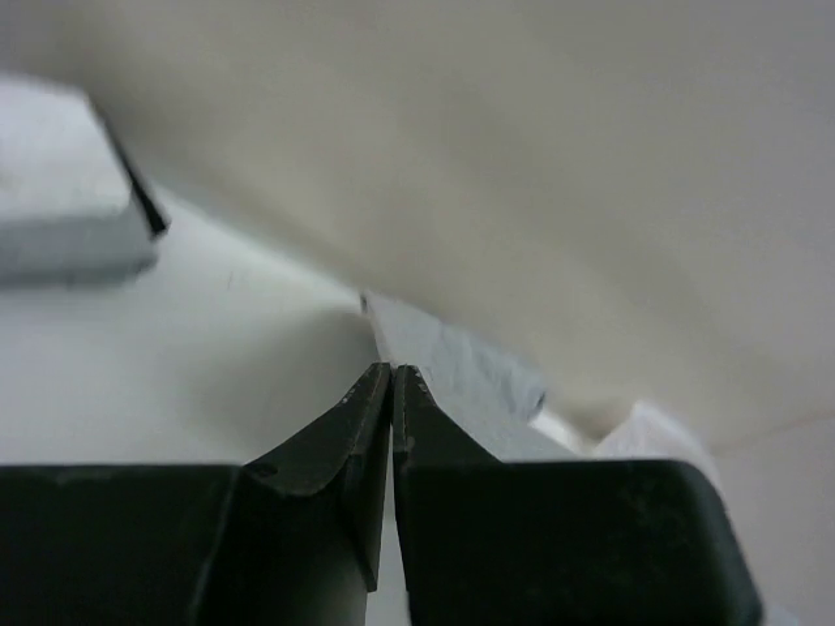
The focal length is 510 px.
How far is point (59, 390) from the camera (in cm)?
38.2
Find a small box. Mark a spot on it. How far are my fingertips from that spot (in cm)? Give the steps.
Where the fingertips would meet: pixel (391, 377), depth ≈ 14.9 cm
Small box: pixel (59, 183), depth ≈ 39.7 cm
Forward = object depth - fingertip depth = 39.7 - 14.9 = 24.8 cm
Right of the fingertips ≈ -27.0 cm
Down from the fingertips ≈ -12.5 cm
Distance = √(forward² + right² + down²) = √(24.8² + (-27.0)² + (-12.5)²) = 38.7 cm
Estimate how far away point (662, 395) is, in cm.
82.5
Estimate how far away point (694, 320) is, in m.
0.680
